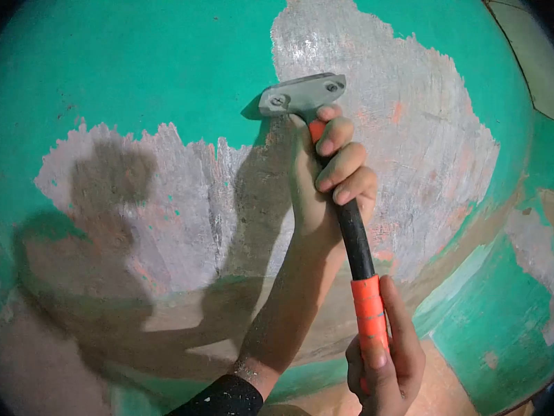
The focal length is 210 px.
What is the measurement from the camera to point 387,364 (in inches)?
4.39

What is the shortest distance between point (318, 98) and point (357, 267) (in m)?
0.154

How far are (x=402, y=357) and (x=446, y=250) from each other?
25.42 inches

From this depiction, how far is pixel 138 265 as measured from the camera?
0.263 metres

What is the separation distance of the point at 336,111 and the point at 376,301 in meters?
0.160

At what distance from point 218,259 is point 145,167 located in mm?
168

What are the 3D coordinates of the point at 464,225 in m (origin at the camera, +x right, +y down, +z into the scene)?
(0.646, 0.051, 0.519)

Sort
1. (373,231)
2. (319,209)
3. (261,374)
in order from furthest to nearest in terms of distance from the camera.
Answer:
(373,231), (261,374), (319,209)

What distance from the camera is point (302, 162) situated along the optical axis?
0.173 meters

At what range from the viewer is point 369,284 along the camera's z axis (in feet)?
0.459

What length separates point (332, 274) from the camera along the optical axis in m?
0.205

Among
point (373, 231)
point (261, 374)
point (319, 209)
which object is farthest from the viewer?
point (373, 231)

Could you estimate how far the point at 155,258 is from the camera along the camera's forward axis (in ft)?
0.875

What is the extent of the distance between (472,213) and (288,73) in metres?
0.739

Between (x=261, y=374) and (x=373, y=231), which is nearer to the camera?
(x=261, y=374)

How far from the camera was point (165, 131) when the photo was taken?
19.2 centimetres

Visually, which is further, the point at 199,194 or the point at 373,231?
the point at 373,231

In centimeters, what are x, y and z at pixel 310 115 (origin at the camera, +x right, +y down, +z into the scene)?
(3.1, -8.4, 18.0)

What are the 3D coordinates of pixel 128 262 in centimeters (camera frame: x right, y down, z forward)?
(-22.2, 7.9, 25.5)

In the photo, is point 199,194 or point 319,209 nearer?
point 319,209

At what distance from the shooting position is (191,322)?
1.176 ft

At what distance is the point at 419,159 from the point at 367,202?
232 mm

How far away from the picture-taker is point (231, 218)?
0.890 feet
